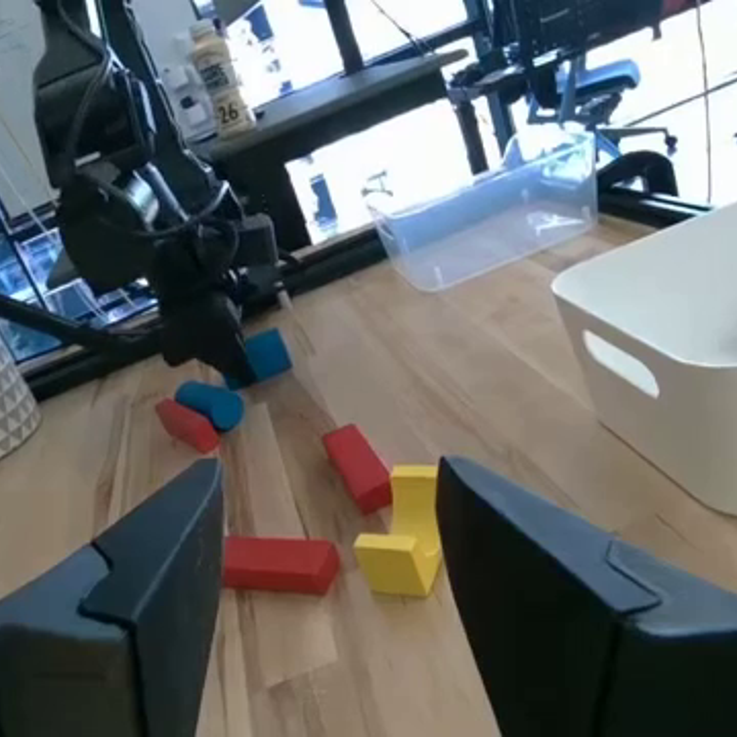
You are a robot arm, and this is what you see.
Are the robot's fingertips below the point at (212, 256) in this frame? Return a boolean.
true

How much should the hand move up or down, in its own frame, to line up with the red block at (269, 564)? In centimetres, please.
down: 16.1 cm

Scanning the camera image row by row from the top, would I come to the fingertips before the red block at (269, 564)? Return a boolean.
true

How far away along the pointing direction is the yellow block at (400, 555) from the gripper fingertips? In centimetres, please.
15.7 cm

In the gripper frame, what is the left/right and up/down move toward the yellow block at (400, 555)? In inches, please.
right: 1.8 in, down: 5.1 in

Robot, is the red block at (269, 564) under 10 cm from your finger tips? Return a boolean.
false

